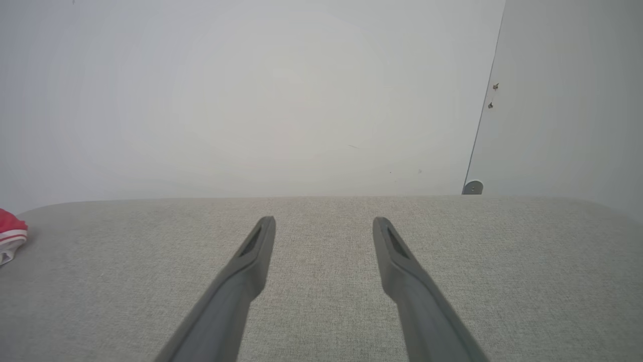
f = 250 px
Checking: how far is pixel (467, 225) from my camera right now?
[1] 18 cm [2] 30 cm
[2] 30 cm
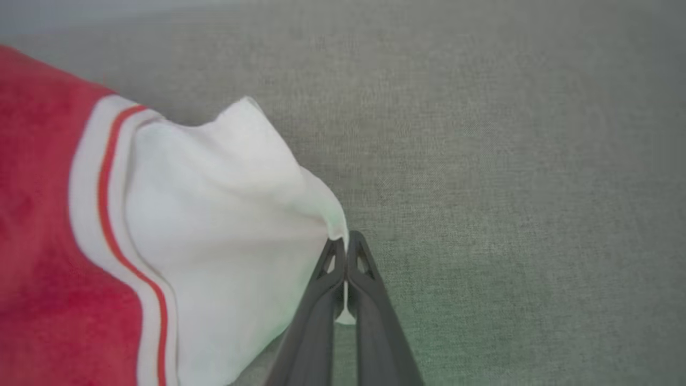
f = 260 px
Checking: how far is pixel (508, 75) from my camera right now?
[1] 109 cm [2] 59 cm [3] 32 cm [4] 18 cm
[4] 18 cm
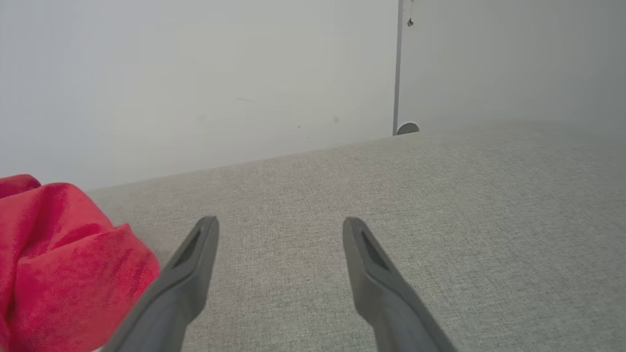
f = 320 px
Checking: how far is the pale wall located at (124, 56) from my camera right now?
[1] 200 cm [2] 92 cm [3] 435 cm [4] 42 cm
[4] 42 cm
